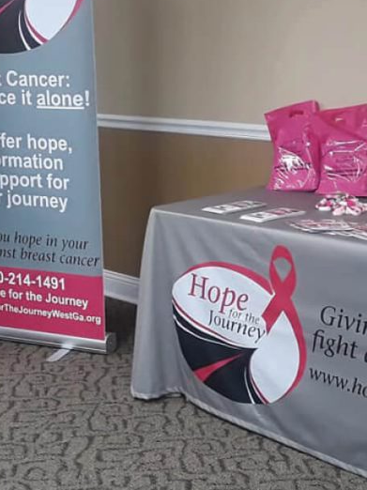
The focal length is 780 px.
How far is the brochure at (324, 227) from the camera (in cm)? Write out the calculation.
Edges: (291, 226), (350, 225)
Real span: about 17.2 cm
Span in pixels = sqrt((350 - 291)^2 + (226 - 225)^2) = 59 px
Distance = focal length * real span / span in pixels = 780 * 17.2 / 59 = 227.4 cm
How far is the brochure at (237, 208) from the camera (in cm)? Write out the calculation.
Edges: (204, 212), (262, 202)
Real span: about 19.0 cm
Span in pixels = sqrt((262 - 204)^2 + (212 - 202)^2) = 59 px
Distance = focal length * real span / span in pixels = 780 * 19.0 / 59 = 251.2 cm
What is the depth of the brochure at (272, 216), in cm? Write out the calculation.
Edges: (241, 221), (299, 210)
Real span: about 18.5 cm
Span in pixels = sqrt((299 - 241)^2 + (221 - 210)^2) = 59 px
Distance = focal length * real span / span in pixels = 780 * 18.5 / 59 = 244.6 cm
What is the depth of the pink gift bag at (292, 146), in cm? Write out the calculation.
Edges: (292, 104), (292, 191)
Real span: about 31.9 cm
Span in pixels = 191 - 104 = 87 px
Distance = focal length * real span / span in pixels = 780 * 31.9 / 87 = 286.0 cm
